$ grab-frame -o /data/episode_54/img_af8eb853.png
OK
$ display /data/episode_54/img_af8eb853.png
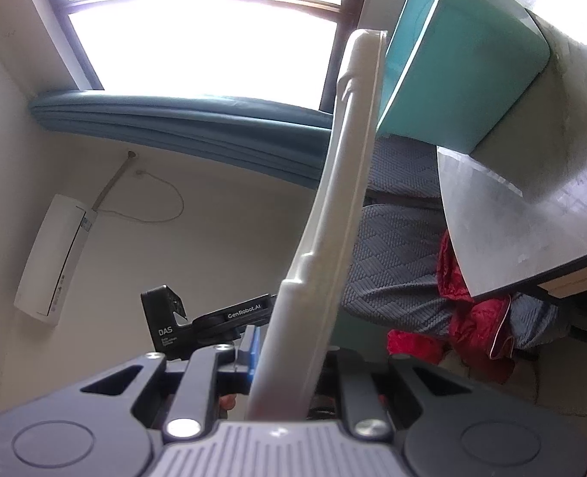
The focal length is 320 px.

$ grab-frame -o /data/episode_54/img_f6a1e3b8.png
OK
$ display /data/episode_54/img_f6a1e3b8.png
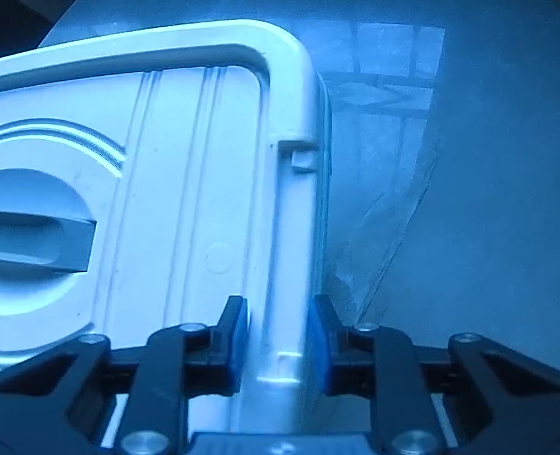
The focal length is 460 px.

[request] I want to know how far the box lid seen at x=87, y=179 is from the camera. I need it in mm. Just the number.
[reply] 196
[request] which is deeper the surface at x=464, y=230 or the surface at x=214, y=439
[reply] surface at x=464, y=230
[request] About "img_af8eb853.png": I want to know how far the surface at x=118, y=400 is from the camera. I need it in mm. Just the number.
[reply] 57
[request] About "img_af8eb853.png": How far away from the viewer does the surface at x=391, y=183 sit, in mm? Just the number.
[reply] 974
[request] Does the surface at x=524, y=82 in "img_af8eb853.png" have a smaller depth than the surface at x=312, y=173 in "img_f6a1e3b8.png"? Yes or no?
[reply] no
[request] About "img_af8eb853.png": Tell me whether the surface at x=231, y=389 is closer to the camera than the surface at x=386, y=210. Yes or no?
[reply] yes
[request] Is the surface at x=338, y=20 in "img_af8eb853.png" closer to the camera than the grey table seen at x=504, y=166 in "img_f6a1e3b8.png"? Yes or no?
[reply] no
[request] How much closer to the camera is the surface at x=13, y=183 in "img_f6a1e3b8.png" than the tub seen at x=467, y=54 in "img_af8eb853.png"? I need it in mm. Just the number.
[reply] 79
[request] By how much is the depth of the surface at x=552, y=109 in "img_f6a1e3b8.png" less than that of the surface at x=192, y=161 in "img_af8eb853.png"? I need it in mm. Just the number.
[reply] 1627
